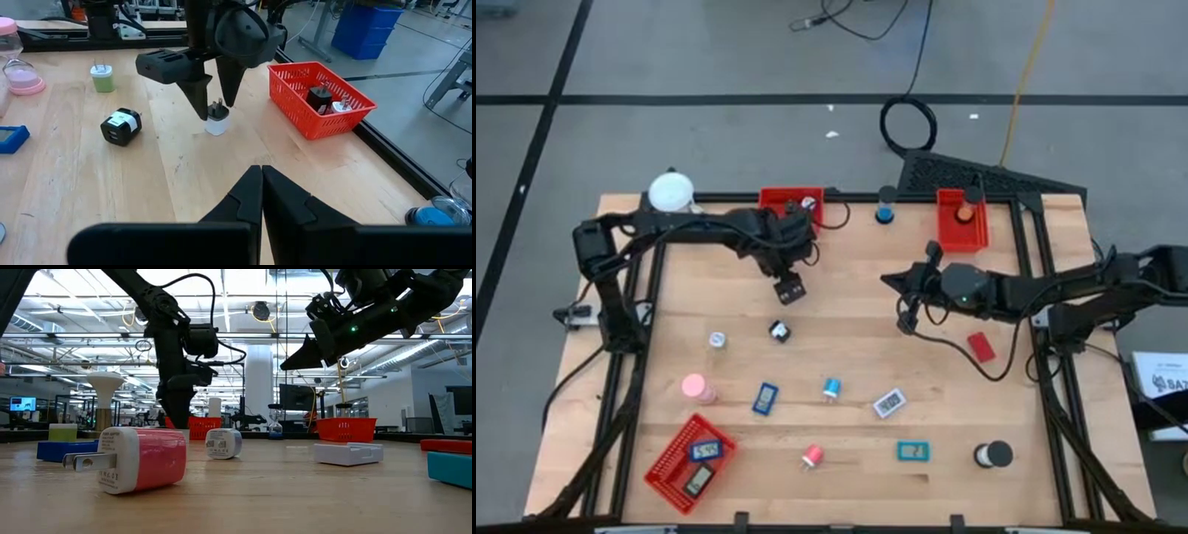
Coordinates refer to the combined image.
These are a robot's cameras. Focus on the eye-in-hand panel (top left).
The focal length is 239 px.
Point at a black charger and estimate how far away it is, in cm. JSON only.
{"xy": [120, 126], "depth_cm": 28.9}
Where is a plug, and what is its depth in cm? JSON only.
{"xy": [216, 124], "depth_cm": 33.3}
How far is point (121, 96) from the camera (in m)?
0.387
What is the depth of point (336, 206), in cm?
27.7
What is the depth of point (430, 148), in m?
1.742
